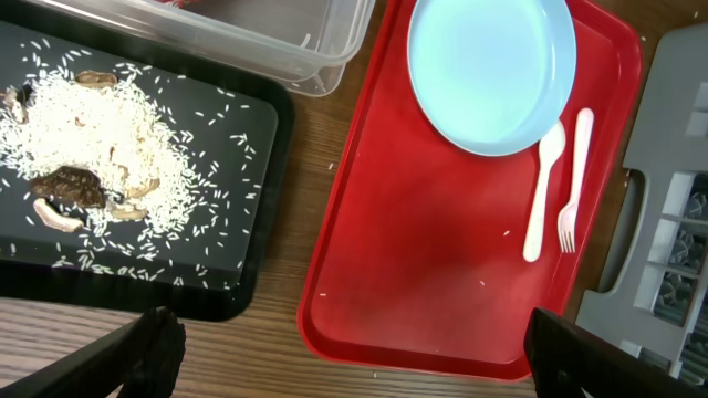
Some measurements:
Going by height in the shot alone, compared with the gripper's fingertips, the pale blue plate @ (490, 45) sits higher.
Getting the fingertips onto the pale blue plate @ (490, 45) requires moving 13.2 cm right, 5.4 cm up and 30.6 cm forward.
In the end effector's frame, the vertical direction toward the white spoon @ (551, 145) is down.
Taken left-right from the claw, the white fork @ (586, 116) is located 25.0 cm right.
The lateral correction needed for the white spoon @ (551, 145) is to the right.
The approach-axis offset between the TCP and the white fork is 31.5 cm.
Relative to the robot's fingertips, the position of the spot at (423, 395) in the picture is lower.
